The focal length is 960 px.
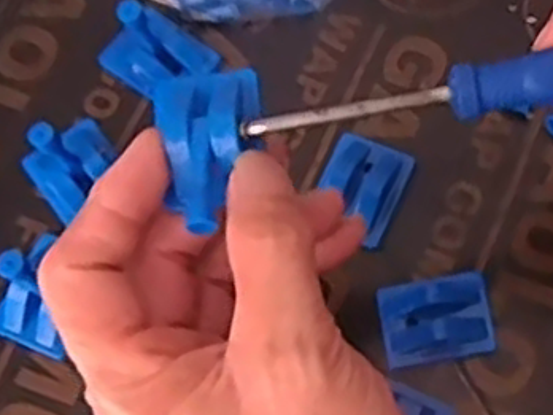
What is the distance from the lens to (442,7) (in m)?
0.44

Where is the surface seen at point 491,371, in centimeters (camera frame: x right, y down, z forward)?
(8.5, 6.5, 37.2)

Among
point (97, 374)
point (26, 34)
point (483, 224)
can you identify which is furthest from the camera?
point (26, 34)

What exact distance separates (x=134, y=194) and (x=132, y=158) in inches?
0.48

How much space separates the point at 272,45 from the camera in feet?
1.46

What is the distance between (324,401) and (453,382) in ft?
0.38

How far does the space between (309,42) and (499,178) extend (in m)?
0.11

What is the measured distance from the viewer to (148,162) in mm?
315

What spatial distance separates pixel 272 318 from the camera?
0.924ft

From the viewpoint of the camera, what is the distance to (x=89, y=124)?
440mm

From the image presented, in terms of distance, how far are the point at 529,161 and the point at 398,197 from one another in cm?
5.9

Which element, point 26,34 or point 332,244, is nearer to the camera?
point 332,244

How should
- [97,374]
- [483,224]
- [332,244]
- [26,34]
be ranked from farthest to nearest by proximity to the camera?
[26,34]
[483,224]
[332,244]
[97,374]

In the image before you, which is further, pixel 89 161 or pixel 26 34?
pixel 26 34

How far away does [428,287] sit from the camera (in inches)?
14.99

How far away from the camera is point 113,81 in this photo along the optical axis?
1.478ft

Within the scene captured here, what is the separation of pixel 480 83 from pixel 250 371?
0.372 feet

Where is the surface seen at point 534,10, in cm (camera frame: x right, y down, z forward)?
(11.6, -9.0, 42.5)

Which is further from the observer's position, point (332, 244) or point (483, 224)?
point (483, 224)

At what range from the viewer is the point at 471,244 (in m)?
0.39

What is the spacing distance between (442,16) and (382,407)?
21.7 centimetres

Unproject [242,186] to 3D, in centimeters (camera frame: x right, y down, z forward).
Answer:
(-1.0, -0.6, 30.7)

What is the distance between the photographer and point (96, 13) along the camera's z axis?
467 millimetres
